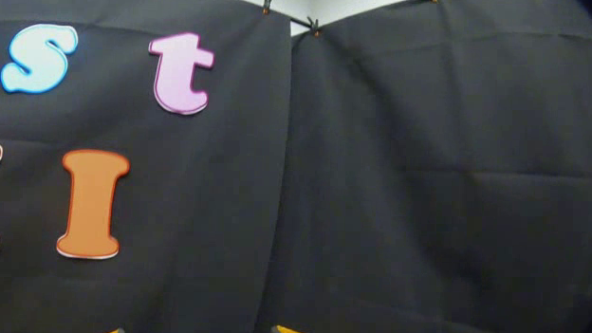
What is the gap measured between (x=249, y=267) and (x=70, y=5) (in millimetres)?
745

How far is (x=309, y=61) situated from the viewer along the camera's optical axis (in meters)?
0.708

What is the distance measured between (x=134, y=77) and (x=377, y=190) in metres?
0.629

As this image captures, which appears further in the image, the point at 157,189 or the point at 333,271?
the point at 333,271

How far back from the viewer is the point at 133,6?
45.4 centimetres

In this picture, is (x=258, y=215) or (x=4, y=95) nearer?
(x=4, y=95)

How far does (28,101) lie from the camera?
0.354 m

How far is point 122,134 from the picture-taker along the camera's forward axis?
46.2cm

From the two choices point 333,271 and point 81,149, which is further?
point 333,271

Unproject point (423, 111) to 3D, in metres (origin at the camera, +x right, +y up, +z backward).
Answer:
(0.336, 0.161, -0.724)

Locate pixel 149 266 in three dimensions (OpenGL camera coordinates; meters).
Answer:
(-0.285, -0.227, -0.524)

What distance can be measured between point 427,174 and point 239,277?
52.8 cm

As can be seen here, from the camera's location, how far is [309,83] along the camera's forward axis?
713 mm

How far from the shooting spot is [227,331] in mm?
643

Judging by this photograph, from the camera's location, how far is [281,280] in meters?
0.715

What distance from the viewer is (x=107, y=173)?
45.2cm

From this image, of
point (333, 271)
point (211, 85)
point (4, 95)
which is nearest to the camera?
point (4, 95)

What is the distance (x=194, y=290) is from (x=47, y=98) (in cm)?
54.3

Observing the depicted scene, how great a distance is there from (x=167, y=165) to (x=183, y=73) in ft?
0.664

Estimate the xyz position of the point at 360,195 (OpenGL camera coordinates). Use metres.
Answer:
(0.170, -0.081, -0.781)

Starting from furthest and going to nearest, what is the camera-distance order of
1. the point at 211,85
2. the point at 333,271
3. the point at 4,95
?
the point at 333,271
the point at 211,85
the point at 4,95

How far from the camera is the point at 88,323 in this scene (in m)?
0.444

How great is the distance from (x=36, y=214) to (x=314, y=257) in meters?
0.652
